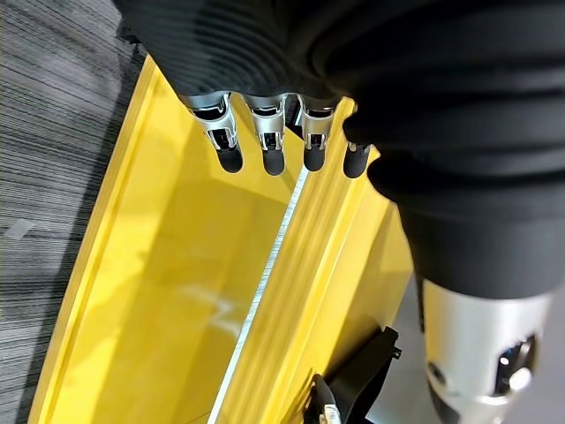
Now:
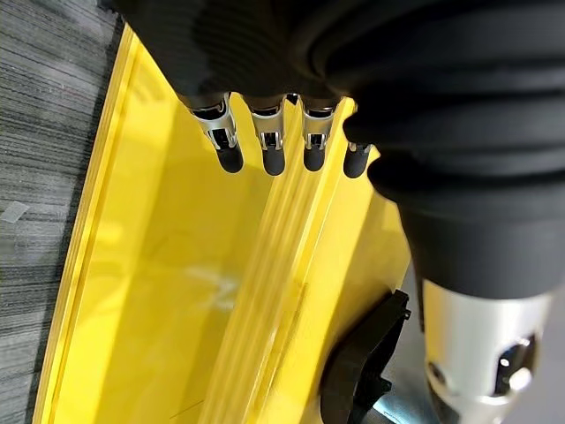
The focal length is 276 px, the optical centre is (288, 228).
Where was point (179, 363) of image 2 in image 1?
[171, 383]
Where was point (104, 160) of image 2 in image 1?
[115, 186]
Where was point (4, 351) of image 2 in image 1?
out of view
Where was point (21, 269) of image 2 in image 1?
[22, 285]
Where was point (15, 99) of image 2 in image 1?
[30, 122]
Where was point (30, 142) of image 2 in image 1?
[41, 163]
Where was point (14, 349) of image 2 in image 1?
[8, 363]
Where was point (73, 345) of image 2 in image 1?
[70, 364]
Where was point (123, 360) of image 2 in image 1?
[116, 380]
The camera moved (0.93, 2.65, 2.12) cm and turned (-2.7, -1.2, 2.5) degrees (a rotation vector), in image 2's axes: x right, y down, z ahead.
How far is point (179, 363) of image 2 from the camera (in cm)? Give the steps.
Same point in image 1: (171, 383)
Lens distortion: small
Corrected for the turn = (171, 383) rotated by (2.7, 1.2, -2.5) degrees = (187, 370)
Disparity in x = 187 - 179 = 8 px, too small to triangulate
Depth ~ 64.3 cm
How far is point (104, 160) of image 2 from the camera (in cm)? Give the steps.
Same point in image 1: (115, 186)
Lens distortion: small
Corrected for the turn = (115, 186) rotated by (2.7, 1.2, -2.5) degrees = (120, 181)
Disparity in y = 181 - 160 = 21 px
Pixels from centre = 181 - 228 = -47 px
Depth = (focal length * move down - pixels from centre * move ahead) / disparity = (276 * 2.65 - (-47) * 2.12) / 21 = (731.4 - (-99.64)) / 21 = 831.04 / 21 = 39.6 cm
